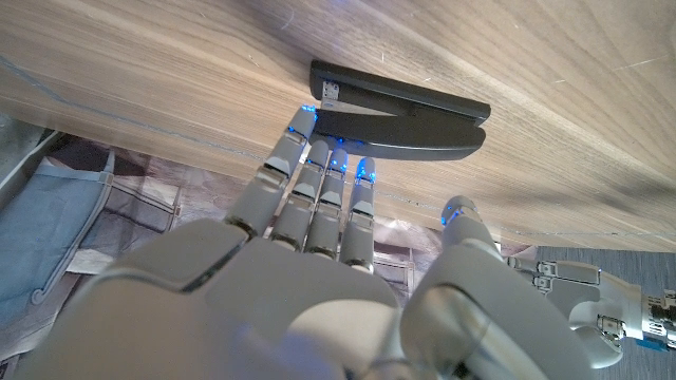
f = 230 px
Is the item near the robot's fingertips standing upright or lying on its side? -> It is lying on its side on the wooden surface.
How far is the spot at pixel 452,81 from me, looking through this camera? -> 179 mm
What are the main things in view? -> Robot hands, a black stapler, a wooden tabletop
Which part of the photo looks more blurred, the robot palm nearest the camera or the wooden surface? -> The robot palm
